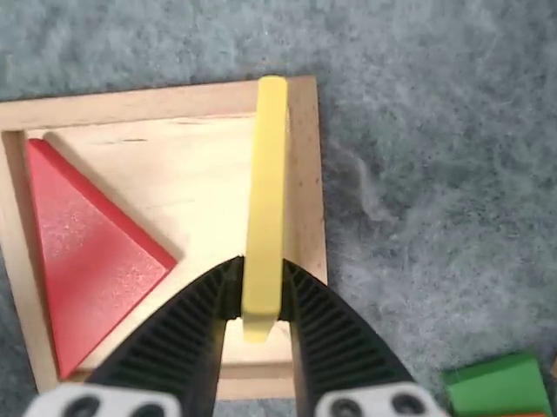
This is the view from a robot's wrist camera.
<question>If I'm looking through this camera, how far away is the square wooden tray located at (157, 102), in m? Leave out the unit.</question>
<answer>0.139</answer>
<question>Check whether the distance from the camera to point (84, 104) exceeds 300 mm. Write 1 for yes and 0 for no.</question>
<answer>0</answer>
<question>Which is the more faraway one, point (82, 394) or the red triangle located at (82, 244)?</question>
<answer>red triangle located at (82, 244)</answer>
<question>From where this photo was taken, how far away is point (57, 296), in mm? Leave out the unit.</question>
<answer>157</answer>
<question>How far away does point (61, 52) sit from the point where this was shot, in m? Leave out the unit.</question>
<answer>0.145</answer>
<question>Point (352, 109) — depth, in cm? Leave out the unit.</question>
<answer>14.3</answer>
